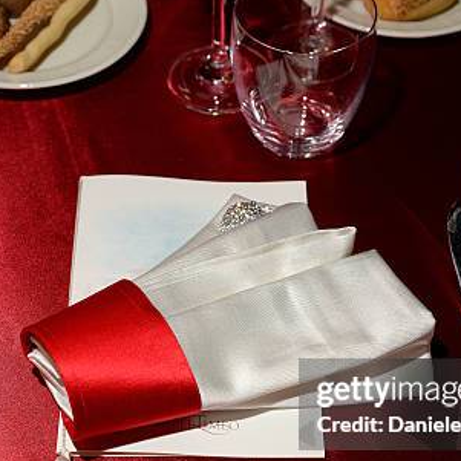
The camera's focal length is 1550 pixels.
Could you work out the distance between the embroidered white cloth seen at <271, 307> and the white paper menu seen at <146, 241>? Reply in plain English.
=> Best guess: 12.4 cm.
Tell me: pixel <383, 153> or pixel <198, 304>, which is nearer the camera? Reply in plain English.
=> That would be pixel <198, 304>.
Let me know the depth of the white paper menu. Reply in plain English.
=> Roughly 96.9 cm.
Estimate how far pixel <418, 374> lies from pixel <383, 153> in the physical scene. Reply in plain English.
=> I get 21.4 cm.
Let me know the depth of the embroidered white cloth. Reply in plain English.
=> Roughly 87.9 cm.
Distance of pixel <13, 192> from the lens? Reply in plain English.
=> 100.9 cm or so.
